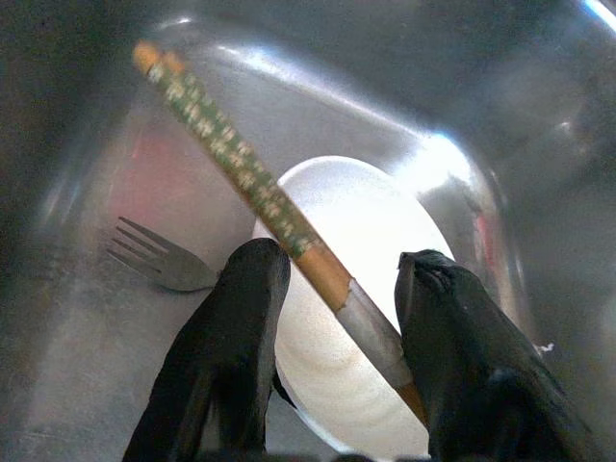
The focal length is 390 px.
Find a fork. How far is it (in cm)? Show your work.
Location: (167, 264)
Opposite edges: (150, 279), (171, 242)
Size in the image = sqrt((171 - 150)^2 + (279 - 242)^2) = 43 px
True size ≈ 2.2 cm
Distance from the camera = focal length * true size / size in the image = 390 * 2.2 / 43 = 20.0 cm
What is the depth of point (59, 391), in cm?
15.7
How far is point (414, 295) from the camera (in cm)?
8.7
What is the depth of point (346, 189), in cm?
25.0
